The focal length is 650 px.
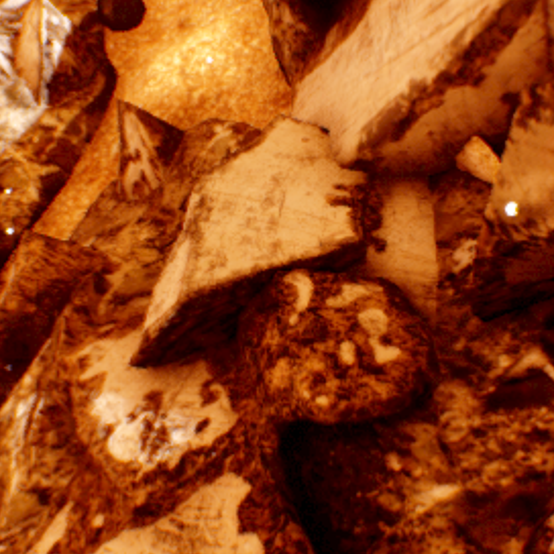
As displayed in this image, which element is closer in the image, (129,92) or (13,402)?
(13,402)

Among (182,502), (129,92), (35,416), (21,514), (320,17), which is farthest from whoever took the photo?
(129,92)

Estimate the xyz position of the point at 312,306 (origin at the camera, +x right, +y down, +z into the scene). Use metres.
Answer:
(0.19, 0.15, 3.50)

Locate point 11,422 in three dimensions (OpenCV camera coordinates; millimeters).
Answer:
(-1759, 954, 4439)

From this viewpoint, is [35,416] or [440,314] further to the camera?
[35,416]

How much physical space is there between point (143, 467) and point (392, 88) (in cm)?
252

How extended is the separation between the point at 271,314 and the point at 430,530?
1.33 meters

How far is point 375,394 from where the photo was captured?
315cm

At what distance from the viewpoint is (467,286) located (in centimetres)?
358

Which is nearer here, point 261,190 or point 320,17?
point 261,190

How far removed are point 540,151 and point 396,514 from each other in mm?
1800

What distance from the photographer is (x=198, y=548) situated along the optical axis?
2954 millimetres

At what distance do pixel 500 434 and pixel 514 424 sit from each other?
8 centimetres

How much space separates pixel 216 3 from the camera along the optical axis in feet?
23.1

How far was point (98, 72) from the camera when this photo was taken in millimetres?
6691

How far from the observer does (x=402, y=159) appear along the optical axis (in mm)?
4026

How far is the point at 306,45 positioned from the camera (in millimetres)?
5482

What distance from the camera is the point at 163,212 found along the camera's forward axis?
5414 mm

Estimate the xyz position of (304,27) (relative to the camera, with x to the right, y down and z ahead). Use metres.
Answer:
(0.24, -2.12, 5.40)

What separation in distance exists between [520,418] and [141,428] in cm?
197

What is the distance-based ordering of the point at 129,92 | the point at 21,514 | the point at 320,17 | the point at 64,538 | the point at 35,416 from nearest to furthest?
the point at 64,538, the point at 21,514, the point at 35,416, the point at 320,17, the point at 129,92

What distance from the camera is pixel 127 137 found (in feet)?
18.4

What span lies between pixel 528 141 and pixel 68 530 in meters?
2.97
